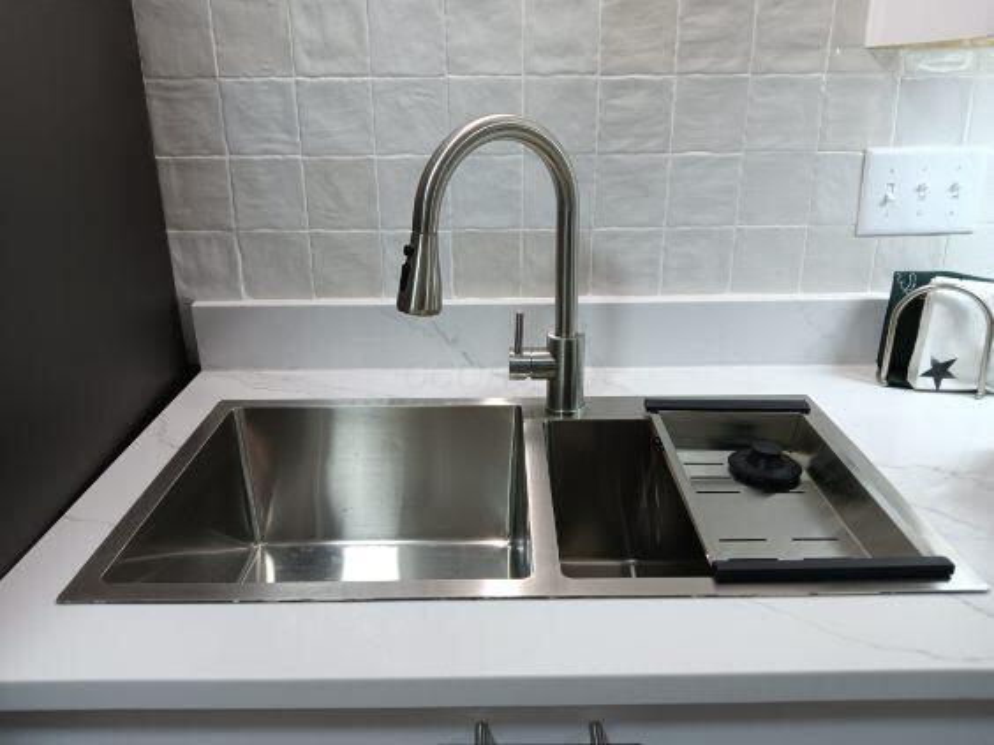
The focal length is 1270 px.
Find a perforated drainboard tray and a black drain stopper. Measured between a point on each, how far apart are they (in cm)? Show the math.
Perforated drainboard tray: pixel (762, 515), depth ~ 134.8 cm
Black drain stopper: pixel (765, 467), depth ~ 141.4 cm
Offset across the image ~ 4.9 cm
Depth offset = 141.4 - 134.8 = 6.6 cm
Straight-line distance = sqrt(offset across the image**2 + depth offset**2) = sqrt(4.9**2 + 6.6**2) = 8.2 cm
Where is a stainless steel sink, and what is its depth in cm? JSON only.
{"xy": [455, 504], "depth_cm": 154.1}
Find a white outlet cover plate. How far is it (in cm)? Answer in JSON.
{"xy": [920, 191], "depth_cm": 157.7}
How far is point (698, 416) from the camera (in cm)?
151.3
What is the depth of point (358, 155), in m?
1.564
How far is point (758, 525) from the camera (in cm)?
132.6
